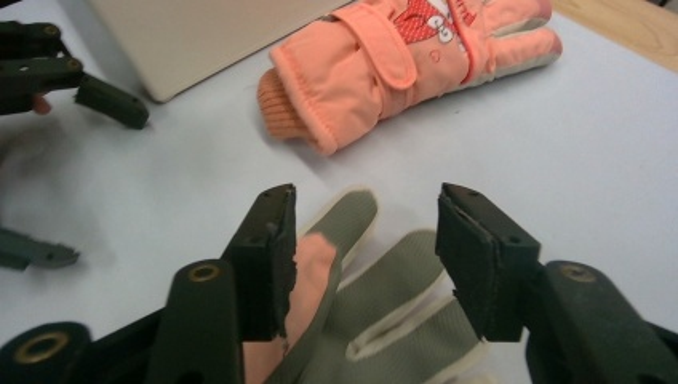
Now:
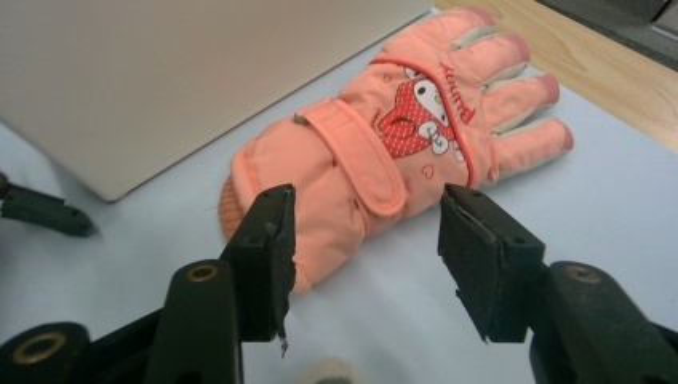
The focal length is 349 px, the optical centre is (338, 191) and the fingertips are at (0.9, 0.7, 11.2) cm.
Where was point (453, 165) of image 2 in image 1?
[456, 54]
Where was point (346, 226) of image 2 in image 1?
[366, 97]
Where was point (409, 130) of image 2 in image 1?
[420, 23]
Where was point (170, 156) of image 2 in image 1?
[213, 64]
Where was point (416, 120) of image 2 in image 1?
[425, 15]
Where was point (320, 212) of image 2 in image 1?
[345, 82]
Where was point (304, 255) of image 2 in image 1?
[332, 119]
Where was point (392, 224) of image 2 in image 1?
[403, 108]
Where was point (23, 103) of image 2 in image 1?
out of view
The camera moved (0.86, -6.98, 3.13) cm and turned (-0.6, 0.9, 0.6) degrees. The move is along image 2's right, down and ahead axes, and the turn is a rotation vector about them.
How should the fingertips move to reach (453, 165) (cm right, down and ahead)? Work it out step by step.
In image 1: (456, 54)
Lens distortion: small
Without the rotation = (456, 54) rotated by (0.6, -0.9, -0.6) degrees = (449, 49)
Shift in y = 49 − 165 = -116 px
Pixels from centre = 49 − 191 = -142 px
Depth = (focal length × move down − pixels from centre × move ahead) / shift = (349 × (-6.98) − (-142) × 3.13) / (-116) = (-2436.02 − (-444.46)) / (-116) = -1991.56 / (-116) = 17.2 cm
Right of the camera = (x − centre x) × depth / focal length = (453 − 338) × 17.2 / 349 = 5.7 cm
Down from the camera = (y − centre y) × depth / focal length = (165 − 191) × 17.2 / 349 = -1.3 cm
From the fingertips = (right, down, depth) − fingertips = (5.7, -1.3, 17.2) − (0.9, 0.7, 11.2) = (4.8, -2.0, 6.0) cm
Between the fingers? no
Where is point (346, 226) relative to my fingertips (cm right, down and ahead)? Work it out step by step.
In image 1: (366, 97)
Lens distortion: small
Without the rotation = (366, 97) rotated by (0.6, -0.9, -0.6) degrees = (360, 93)
Shift in y = 93 − 226 = -133 px
Pixels from centre = 93 − 191 = -98 px
Depth = (focal length × move down − pixels from centre × move ahead) / shift = (349 × (-6.98) − (-98) × 3.13) / (-133) = (-2436.02 − (-306.74)) / (-133) = -2129.28 / (-133) = 16.0 cm
Right of the camera = (x − centre x) × depth / focal length = (346 − 338) × 16.0 / 349 = 0.4 cm
Down from the camera = (y − centre y) × depth / focal length = (226 − 191) × 16.0 / 349 = 1.6 cm
From the fingertips = (right, down, depth) − fingertips = (0.4, 1.6, 16.0) − (0.9, 0.7, 11.2) = (-0.5, 0.9, 4.8) cm
Between the fingers? no
